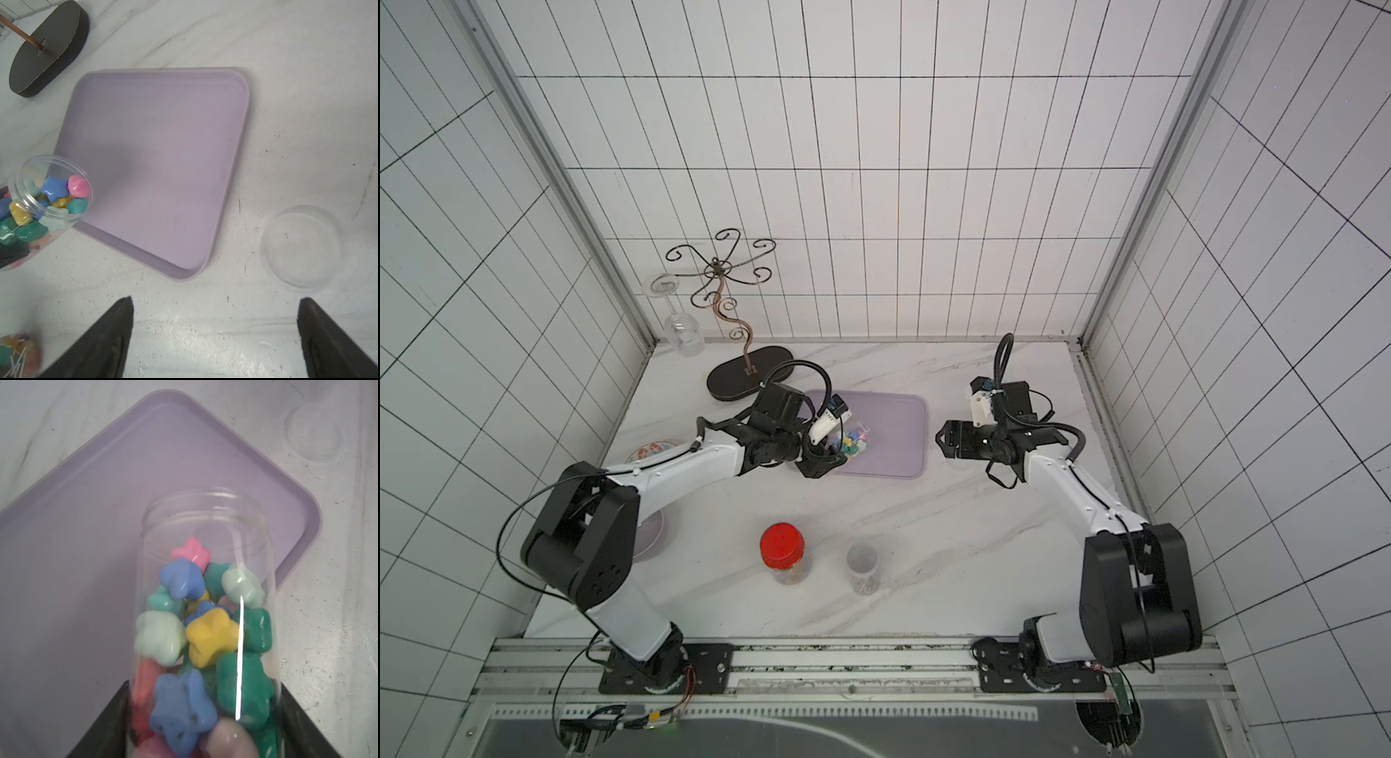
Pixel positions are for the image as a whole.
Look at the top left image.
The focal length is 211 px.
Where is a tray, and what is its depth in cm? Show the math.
Position in the image: (155, 156)
Edge pixels: (120, 252), (167, 70)
Span in pixels = sqrt((167 - 120)^2 + (252 - 70)^2) = 188 px
Actual span: about 23.2 cm
Depth = focal length * actual span / span in pixels = 211 * 23.2 / 188 = 26.0 cm
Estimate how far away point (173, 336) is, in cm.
22.4
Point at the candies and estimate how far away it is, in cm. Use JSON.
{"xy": [55, 195], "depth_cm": 19.2}
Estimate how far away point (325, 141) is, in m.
0.198
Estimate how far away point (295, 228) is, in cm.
19.6
